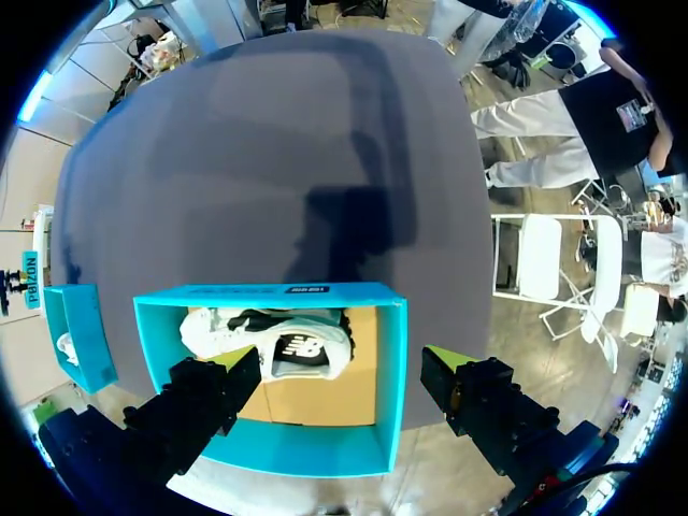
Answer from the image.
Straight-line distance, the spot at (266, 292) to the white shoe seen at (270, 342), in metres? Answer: 0.063 m
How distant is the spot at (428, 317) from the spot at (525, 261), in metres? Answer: 0.713 m
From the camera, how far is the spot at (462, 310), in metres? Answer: 0.378 m
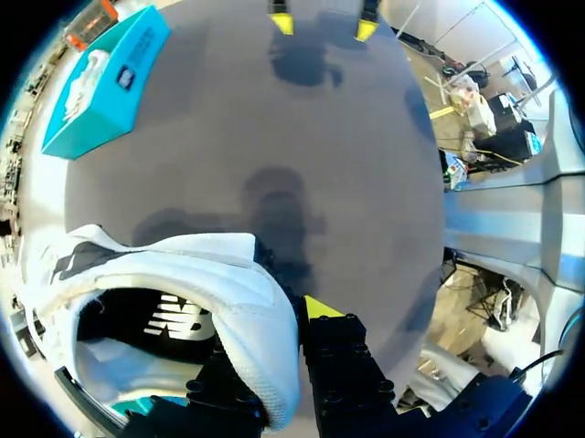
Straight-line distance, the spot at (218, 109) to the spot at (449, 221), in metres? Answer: 0.786 m
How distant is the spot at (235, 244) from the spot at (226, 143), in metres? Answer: 0.222 m
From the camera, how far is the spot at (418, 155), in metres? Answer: 0.304 m
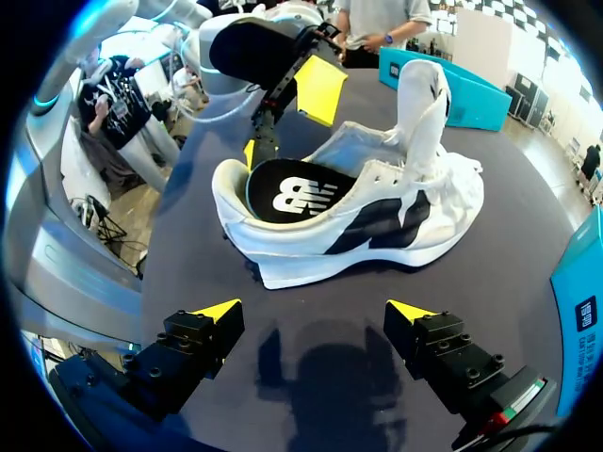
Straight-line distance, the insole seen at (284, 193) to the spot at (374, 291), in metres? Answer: 0.130 m
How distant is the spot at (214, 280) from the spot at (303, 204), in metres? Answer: 0.146 m
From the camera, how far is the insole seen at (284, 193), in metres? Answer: 0.155 m
